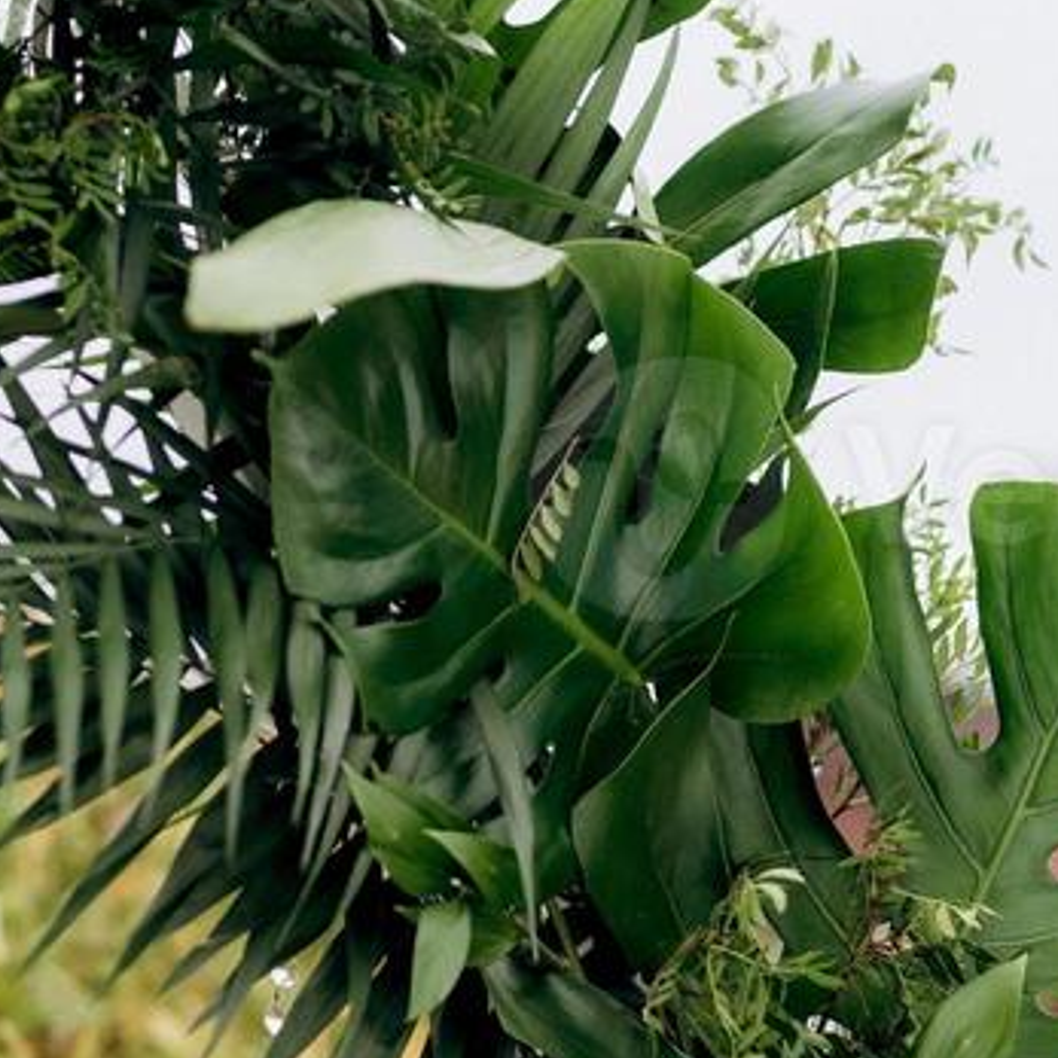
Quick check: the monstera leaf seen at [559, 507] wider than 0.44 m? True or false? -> false
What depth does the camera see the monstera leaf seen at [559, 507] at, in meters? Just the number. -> 1.81
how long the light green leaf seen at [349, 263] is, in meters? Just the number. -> 0.15
